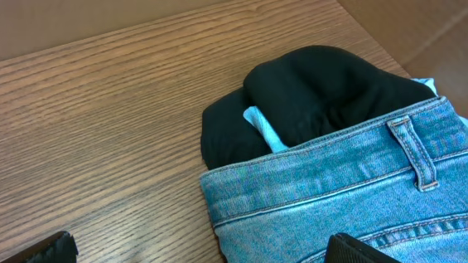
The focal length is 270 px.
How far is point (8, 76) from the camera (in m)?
0.239
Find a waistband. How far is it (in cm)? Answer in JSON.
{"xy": [356, 156], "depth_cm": 18.0}
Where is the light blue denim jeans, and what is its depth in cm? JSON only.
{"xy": [369, 182], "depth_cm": 17.5}
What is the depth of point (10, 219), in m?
0.190
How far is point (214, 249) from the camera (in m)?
0.196
